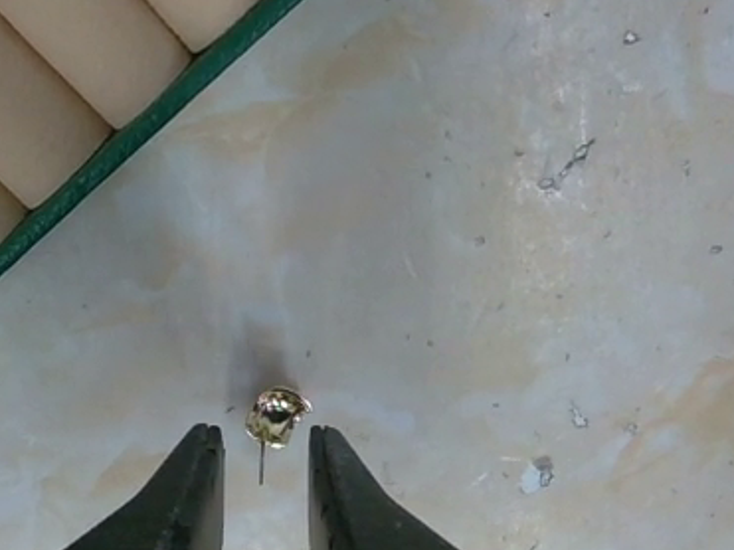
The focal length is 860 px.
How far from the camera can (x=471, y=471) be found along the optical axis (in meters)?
0.17

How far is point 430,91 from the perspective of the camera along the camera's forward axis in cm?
14.4

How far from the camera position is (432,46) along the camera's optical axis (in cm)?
14.2

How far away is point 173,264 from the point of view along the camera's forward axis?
0.15m

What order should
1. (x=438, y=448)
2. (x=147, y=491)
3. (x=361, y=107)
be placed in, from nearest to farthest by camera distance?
1. (x=147, y=491)
2. (x=361, y=107)
3. (x=438, y=448)

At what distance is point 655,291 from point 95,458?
0.11 meters

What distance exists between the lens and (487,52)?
0.14 m

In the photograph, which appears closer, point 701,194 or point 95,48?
point 95,48

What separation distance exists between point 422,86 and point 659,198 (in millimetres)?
48

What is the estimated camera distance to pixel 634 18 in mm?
146

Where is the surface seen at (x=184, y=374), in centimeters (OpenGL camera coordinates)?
(-3.4, -1.9, -15.5)

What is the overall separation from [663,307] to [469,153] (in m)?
0.05

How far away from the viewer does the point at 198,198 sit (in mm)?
144

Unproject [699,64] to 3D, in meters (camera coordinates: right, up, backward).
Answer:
(0.054, 0.034, -0.151)

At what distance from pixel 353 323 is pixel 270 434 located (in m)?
0.03

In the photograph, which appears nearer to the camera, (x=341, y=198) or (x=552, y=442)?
(x=341, y=198)

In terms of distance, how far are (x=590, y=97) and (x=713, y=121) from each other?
0.02m

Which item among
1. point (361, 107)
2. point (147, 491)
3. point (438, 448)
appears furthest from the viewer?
point (438, 448)

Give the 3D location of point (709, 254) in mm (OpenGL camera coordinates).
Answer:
(62, 3, -165)

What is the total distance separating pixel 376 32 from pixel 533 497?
3.89 inches

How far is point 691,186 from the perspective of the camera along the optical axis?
0.16 metres

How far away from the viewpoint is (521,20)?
0.469 feet

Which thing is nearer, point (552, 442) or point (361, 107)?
point (361, 107)
